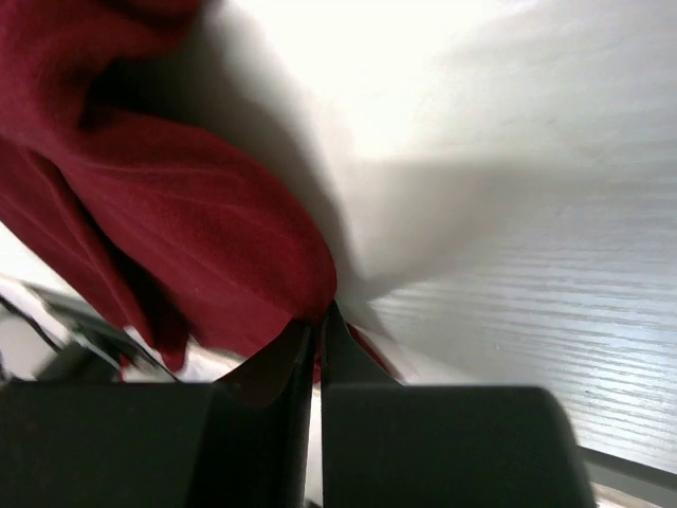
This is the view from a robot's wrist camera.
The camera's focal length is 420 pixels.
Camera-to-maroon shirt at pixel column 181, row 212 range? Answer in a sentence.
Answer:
I'd say 12.4 cm.
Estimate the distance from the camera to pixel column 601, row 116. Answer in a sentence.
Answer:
It's roughly 5.8 cm from the lens.
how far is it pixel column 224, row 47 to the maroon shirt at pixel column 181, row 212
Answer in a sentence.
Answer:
My estimate is 5.7 cm.
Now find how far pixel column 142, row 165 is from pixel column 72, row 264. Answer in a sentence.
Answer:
It's about 17.0 cm.
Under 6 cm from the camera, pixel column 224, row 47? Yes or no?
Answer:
No.
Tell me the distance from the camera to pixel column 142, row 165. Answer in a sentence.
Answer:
Its depth is about 10.7 cm.
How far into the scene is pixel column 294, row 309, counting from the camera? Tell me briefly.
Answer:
About 12.7 cm from the camera.
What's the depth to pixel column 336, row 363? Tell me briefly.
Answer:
Around 8.7 cm.
